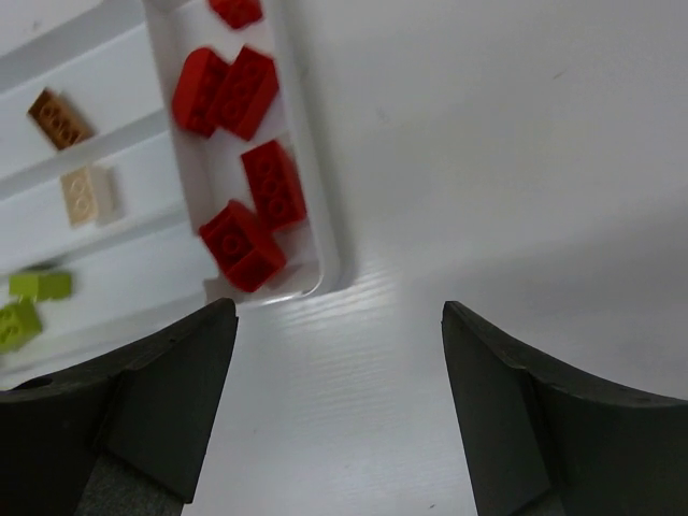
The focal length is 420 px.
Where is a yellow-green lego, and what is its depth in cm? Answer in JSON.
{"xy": [37, 285], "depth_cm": 34.4}
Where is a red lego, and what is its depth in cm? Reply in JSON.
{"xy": [204, 70], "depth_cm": 31.2}
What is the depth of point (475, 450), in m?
0.11
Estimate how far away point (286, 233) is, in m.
0.32
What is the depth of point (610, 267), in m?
0.27
